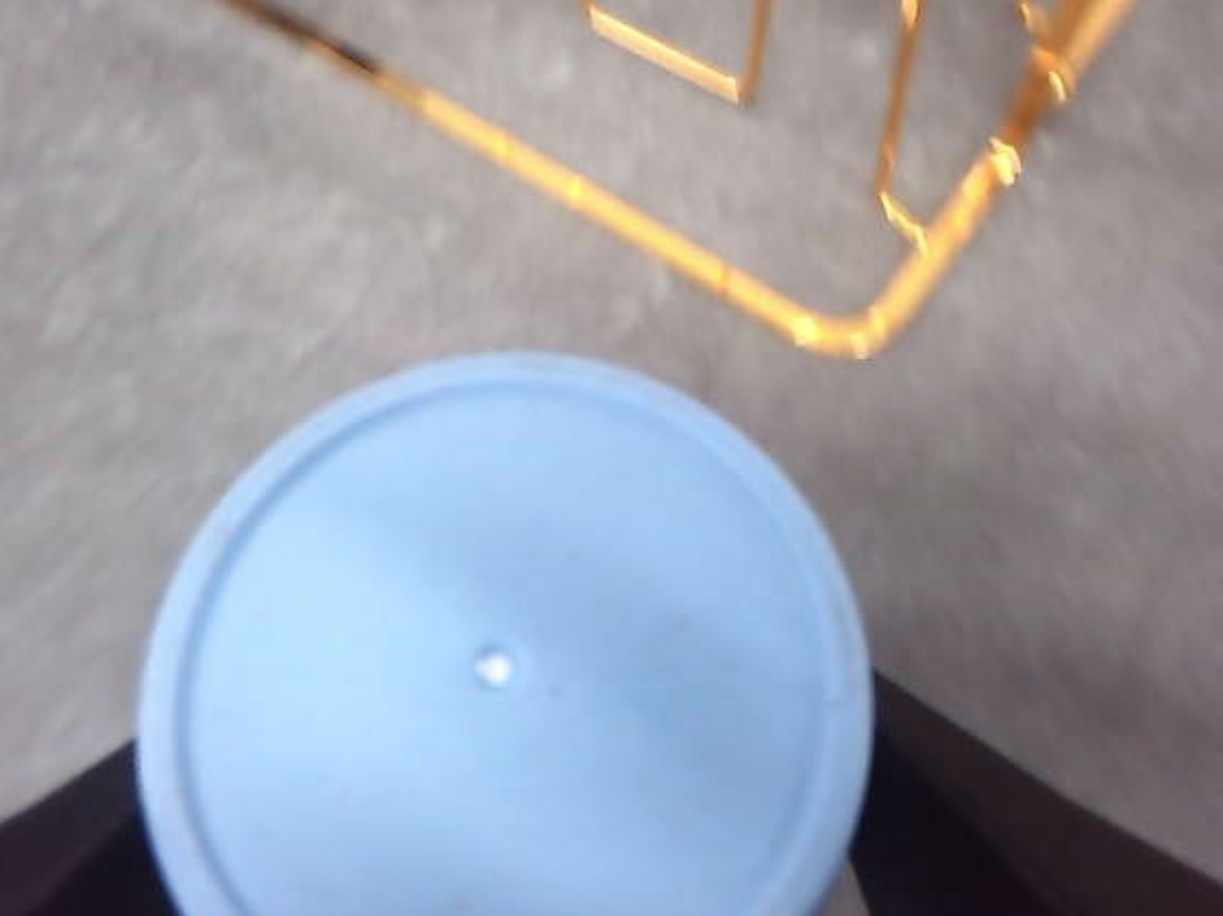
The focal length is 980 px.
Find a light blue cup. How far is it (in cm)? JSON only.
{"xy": [505, 706], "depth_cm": 8.0}
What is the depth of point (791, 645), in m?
0.08
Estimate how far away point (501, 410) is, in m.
0.09
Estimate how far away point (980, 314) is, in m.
0.20
